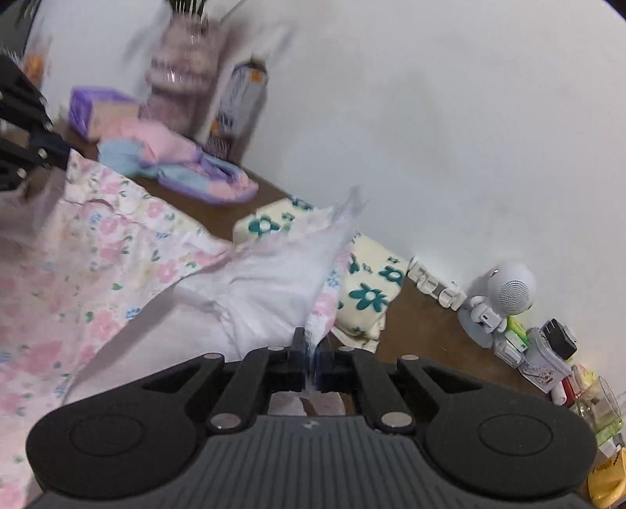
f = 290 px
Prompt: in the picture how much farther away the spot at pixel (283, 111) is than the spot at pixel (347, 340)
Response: 19.9 cm

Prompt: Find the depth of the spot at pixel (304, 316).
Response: 13.9 cm

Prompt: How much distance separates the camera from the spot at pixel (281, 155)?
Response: 48.9 cm

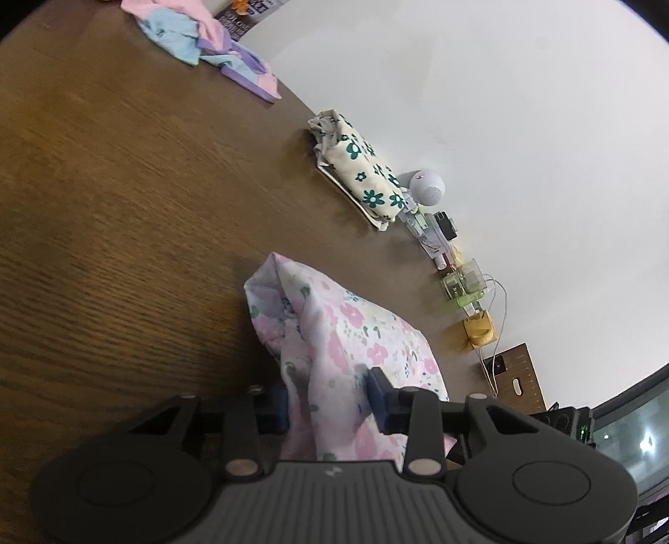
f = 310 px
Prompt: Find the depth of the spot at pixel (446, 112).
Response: 54.1 cm

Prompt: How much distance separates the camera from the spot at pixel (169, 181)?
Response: 15.4 cm

